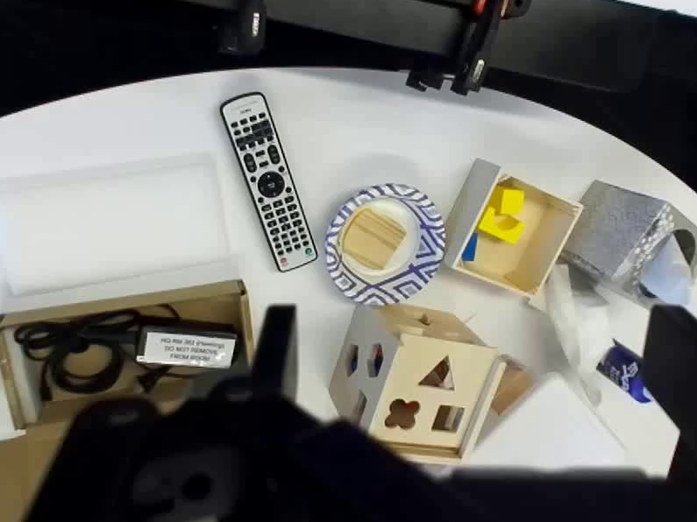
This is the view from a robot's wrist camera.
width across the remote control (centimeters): 5.0
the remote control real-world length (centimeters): 20.6
